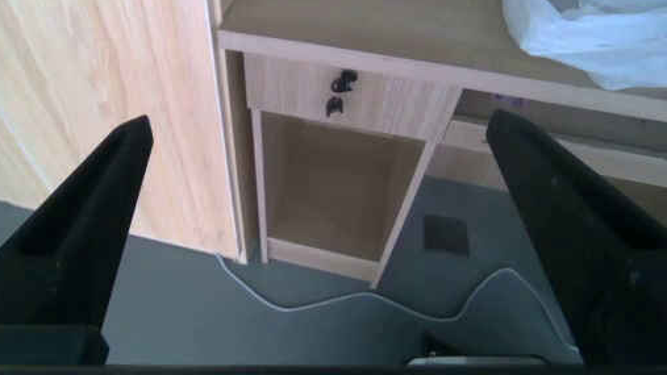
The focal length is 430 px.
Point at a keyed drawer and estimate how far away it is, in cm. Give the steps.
Location: (392, 105)
Endpoints: (246, 81), (450, 115)
Apparent span = √((450 − 246)² + (115 − 81)²) = 207 px
Actual span ≈ 28.1 cm
Distance = focal length × actual span / apparent span = 430 × 28.1 / 207 = 58.4 cm
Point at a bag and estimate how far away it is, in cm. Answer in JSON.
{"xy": [612, 32], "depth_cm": 44.0}
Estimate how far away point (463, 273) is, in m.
1.046
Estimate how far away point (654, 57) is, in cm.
44.9
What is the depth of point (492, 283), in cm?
102.9
